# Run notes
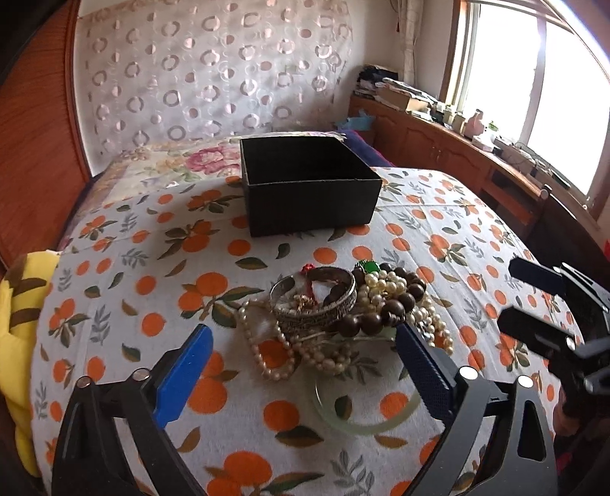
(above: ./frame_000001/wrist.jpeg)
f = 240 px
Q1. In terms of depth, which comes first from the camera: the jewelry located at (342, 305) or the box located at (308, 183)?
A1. jewelry

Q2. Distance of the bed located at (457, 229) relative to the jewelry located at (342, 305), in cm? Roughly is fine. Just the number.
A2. 24

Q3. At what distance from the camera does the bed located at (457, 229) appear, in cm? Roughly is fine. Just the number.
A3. 27

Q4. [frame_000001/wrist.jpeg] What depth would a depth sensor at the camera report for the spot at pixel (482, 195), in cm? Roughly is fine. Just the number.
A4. 105

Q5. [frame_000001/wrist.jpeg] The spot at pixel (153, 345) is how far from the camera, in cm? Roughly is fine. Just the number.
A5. 14

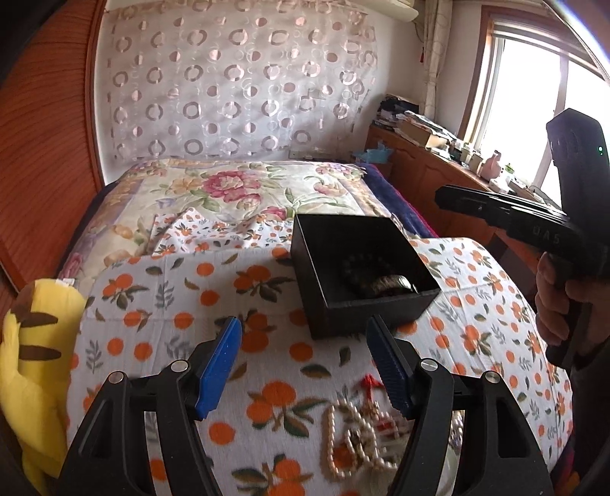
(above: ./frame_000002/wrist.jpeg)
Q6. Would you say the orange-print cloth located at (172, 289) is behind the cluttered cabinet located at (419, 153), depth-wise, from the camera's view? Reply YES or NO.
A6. NO

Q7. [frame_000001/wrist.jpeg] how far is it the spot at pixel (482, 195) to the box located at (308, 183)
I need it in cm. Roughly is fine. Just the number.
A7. 138

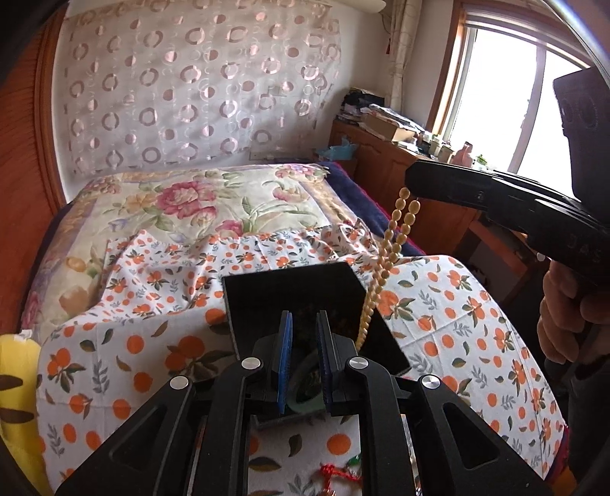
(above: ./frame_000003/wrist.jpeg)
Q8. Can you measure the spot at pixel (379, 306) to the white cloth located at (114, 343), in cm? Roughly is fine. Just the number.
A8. 31

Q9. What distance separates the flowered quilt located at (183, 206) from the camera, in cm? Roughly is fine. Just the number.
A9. 83

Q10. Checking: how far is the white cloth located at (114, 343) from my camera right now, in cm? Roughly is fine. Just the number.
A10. 17

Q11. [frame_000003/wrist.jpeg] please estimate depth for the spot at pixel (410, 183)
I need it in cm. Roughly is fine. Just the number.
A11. 11

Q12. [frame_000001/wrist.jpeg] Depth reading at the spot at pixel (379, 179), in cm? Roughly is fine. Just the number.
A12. 21

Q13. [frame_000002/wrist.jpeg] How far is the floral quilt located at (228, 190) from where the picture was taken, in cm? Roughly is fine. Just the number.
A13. 95

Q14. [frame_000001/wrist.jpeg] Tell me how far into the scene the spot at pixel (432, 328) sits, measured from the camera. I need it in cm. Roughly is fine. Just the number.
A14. 15

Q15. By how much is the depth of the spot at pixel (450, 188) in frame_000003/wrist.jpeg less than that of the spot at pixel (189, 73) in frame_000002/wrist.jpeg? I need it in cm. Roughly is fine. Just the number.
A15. 110

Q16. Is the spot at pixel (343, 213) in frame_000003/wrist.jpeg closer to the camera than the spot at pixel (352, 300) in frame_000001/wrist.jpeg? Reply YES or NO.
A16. NO

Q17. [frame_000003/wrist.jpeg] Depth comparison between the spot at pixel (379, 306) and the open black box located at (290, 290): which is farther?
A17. spot at pixel (379, 306)

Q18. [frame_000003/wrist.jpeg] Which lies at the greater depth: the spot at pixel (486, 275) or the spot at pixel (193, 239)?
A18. spot at pixel (486, 275)

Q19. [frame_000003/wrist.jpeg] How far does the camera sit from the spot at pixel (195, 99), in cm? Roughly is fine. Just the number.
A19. 131

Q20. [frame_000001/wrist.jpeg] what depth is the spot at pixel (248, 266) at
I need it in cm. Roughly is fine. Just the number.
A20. 20

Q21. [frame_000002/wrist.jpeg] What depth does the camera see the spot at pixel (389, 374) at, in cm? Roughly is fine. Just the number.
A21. 8

